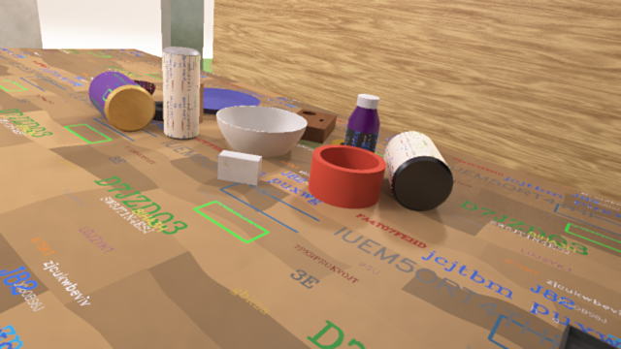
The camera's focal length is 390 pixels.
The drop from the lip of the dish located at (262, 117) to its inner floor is 44 millimetres.
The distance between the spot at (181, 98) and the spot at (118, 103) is 95 millimetres.
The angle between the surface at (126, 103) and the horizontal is 90°.
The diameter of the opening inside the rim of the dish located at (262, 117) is 137 millimetres.
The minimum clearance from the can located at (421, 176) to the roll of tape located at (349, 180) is 7 millimetres.
